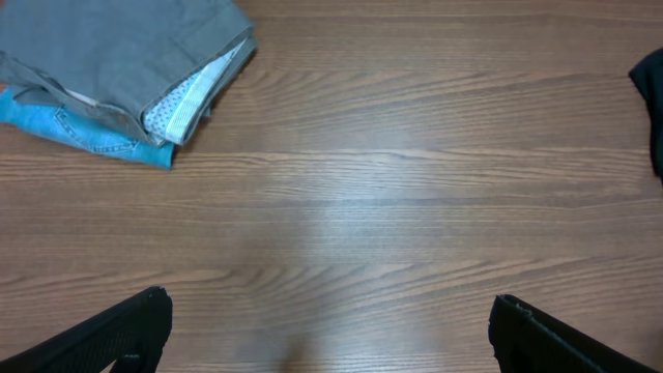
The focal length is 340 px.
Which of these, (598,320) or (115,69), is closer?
(115,69)

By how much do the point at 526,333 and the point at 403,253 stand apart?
0.403 m

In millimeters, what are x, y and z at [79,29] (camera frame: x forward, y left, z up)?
(383, 291, 181)

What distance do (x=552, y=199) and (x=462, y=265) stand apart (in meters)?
0.171

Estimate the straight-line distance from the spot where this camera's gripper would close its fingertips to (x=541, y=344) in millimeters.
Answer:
52

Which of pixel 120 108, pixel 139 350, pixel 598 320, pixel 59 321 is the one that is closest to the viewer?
pixel 139 350

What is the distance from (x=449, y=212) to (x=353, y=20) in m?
0.325

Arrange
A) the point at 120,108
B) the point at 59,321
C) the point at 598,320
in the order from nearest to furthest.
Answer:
the point at 120,108, the point at 59,321, the point at 598,320

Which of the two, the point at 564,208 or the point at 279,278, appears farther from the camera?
the point at 564,208

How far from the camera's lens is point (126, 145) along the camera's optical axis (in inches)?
16.88

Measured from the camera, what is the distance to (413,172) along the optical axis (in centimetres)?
48.9

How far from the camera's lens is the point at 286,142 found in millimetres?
485

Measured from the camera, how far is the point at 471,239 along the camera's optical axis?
48.1cm

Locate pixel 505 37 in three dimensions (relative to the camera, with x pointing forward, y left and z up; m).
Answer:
(0.526, -0.272, 0.236)

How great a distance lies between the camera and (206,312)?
44.9 centimetres

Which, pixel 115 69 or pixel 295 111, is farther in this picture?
pixel 295 111

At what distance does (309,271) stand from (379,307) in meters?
0.108

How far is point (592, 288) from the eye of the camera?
0.480m

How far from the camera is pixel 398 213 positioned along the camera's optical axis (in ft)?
1.574

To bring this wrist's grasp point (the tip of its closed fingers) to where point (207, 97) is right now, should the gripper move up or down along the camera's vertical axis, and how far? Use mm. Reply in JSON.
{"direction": "up", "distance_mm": 147}

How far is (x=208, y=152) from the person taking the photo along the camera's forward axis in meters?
0.477

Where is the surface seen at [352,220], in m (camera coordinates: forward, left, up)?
(0.475, -0.029, -0.046)

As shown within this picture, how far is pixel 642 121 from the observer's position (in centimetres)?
52.0

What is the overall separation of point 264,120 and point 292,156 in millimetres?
67

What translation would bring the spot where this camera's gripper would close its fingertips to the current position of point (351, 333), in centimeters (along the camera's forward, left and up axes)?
(36.0, -2.7, -16.4)

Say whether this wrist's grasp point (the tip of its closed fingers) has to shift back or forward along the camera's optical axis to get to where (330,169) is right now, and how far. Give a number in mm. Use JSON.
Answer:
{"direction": "forward", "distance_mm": 388}

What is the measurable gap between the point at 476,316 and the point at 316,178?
295 millimetres
